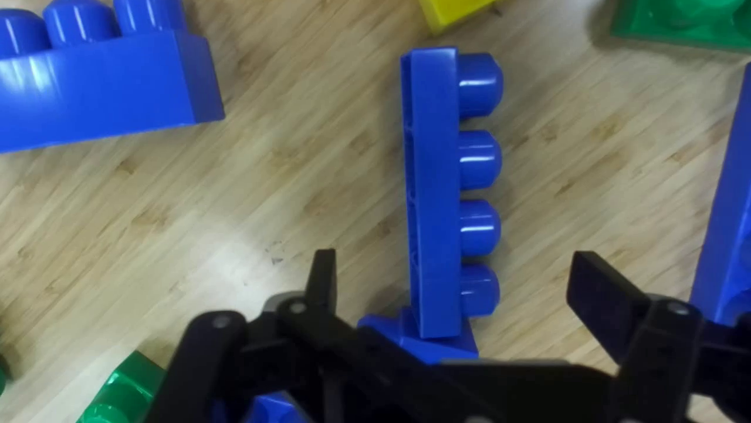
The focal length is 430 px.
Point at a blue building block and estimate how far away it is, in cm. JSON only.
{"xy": [452, 81], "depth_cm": 16.0}
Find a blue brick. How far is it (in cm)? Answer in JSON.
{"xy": [720, 294], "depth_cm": 19.0}
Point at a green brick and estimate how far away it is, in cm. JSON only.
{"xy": [692, 22], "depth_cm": 15.1}
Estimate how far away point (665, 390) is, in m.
0.079
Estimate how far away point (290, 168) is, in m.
0.206
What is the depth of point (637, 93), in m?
0.187
